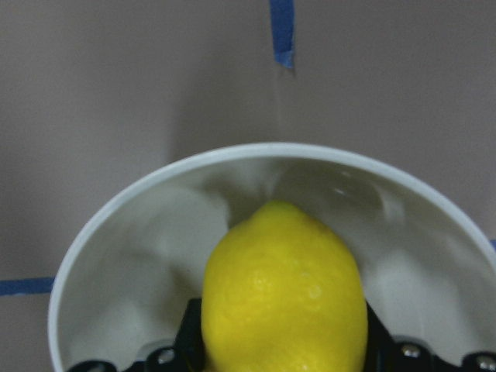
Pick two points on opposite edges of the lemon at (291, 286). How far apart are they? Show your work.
Actual size ≈ 5.5 cm
Endpoints: (204, 286), (360, 286)
Apparent size = 360 - 204 = 156 px
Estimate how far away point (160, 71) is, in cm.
16.0
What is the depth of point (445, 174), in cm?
16.6
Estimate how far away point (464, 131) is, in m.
0.159
